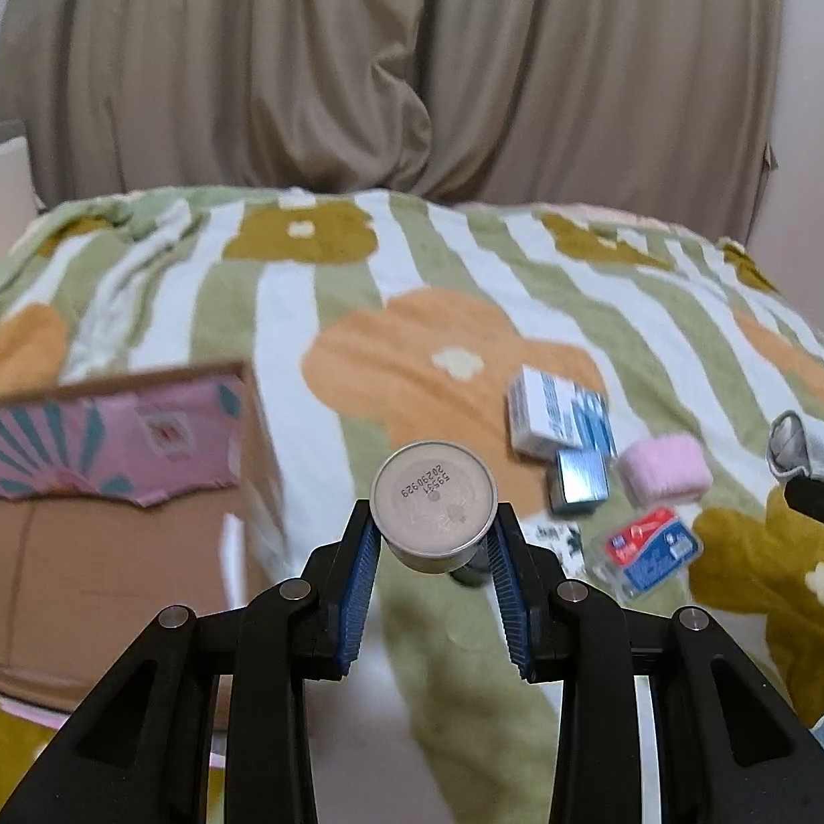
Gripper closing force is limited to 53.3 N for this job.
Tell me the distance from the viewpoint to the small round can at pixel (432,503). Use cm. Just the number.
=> 10.5
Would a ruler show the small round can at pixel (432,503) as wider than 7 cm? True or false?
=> false
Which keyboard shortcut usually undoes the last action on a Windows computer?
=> Ctrl+Z
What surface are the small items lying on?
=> A striped, flowered bedspread
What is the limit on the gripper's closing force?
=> The gripper's closing force is limited to 53.3 N.
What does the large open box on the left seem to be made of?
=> It seems to be made of brown cardboard.
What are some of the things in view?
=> Open box, round can, small cartons, fuzzy pink item, curtains
